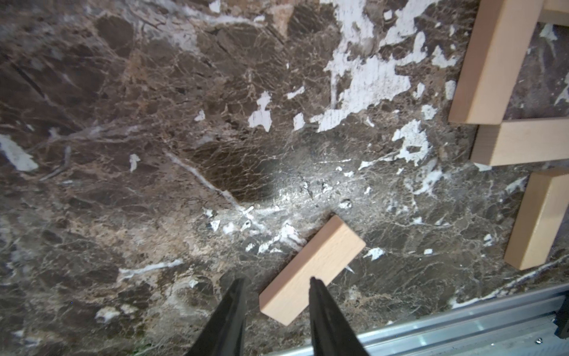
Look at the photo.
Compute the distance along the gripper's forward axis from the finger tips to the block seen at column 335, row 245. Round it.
2 inches.
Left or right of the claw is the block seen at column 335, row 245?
Right.
